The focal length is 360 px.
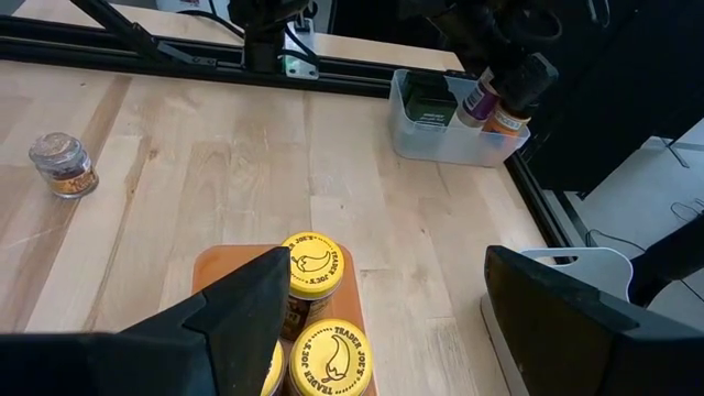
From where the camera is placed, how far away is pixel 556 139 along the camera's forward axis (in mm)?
1536

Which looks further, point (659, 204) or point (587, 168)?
point (659, 204)

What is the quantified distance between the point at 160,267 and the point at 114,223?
0.230 feet

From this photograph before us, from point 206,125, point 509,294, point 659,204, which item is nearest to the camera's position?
point 509,294

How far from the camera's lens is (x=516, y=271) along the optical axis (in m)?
0.087

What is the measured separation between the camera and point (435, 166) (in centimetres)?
50.5

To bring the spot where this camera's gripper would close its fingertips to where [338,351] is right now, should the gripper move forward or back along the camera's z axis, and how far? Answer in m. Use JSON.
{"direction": "forward", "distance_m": 0.103}

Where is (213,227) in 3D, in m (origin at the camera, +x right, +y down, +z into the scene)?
(-0.147, 0.028, 0.371)

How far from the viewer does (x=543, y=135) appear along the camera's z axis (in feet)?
4.962

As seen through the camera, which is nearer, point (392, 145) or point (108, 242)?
point (108, 242)

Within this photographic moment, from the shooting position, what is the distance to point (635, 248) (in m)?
1.756

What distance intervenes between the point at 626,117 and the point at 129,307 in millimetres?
1815

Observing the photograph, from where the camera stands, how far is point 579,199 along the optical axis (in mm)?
1898

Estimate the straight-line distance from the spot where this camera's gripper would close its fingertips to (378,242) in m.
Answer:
0.296

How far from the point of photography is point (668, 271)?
1.281 metres

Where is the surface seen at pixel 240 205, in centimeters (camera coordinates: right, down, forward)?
(-12.7, 0.6, 39.5)

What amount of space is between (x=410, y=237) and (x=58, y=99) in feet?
1.512

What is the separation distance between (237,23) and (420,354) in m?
0.463

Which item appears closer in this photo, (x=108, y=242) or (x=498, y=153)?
(x=108, y=242)

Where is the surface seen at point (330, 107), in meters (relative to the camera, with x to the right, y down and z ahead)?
(-0.037, -0.140, 0.539)

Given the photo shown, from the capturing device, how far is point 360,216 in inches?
16.62

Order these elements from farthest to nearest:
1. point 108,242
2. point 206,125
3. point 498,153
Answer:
point 498,153 → point 206,125 → point 108,242

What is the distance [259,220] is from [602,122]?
5.298 feet

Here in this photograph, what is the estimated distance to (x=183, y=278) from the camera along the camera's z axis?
0.331 meters

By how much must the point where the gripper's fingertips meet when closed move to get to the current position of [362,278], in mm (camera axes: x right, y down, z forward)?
(-3, 63, 262)

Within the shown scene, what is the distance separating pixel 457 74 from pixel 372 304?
0.487 metres

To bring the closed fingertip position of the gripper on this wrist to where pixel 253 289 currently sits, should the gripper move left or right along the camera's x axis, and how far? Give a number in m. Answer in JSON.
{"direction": "left", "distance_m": 0.033}
